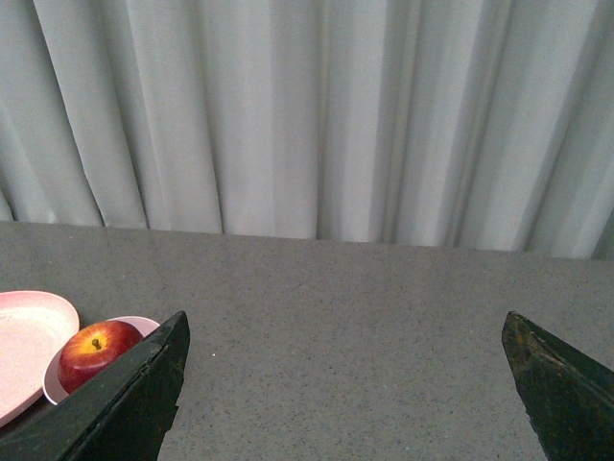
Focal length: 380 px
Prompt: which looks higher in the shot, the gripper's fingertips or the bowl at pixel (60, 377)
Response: the gripper's fingertips

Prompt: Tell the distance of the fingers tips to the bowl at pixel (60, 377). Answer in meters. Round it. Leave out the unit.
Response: 0.36

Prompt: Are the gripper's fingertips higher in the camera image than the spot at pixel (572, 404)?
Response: yes

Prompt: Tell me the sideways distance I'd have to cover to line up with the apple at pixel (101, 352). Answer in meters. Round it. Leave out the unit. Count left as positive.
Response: +0.20

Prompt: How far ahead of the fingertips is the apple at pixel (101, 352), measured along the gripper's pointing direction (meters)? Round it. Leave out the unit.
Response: 0.17

